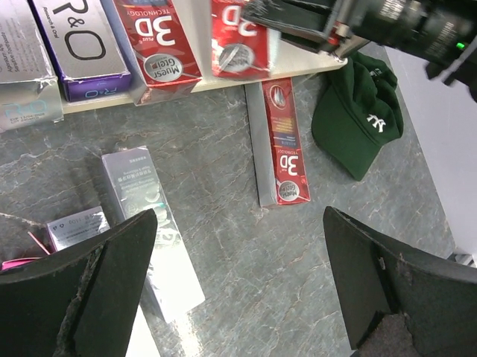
Suppose the silver toothpaste box seen at (30, 98) gets bumped leftward in the photo. Does that move it toward the centre?
A: no
B: yes
A
Would pulling the green cap seen at (358, 117) to the left bring it closer to the centre of the photo?
A: no
B: yes
B
Which direction, right or left, would the green cap seen at (358, 117) travel in this view if relocated to the gripper's other side?
A: right
B: left
B
